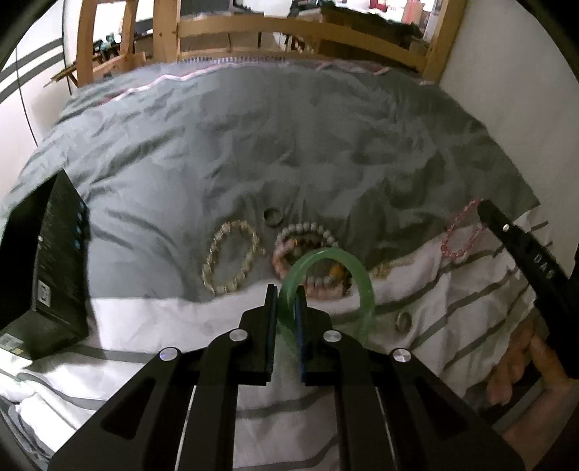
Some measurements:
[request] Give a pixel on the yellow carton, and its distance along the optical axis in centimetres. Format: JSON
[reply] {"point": null, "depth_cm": null}
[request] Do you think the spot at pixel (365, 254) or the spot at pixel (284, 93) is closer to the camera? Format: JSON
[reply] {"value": "spot at pixel (365, 254)"}
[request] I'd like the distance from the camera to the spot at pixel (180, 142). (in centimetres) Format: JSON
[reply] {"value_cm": 24.4}
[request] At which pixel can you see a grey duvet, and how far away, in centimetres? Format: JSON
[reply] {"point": [289, 144], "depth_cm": 28.6}
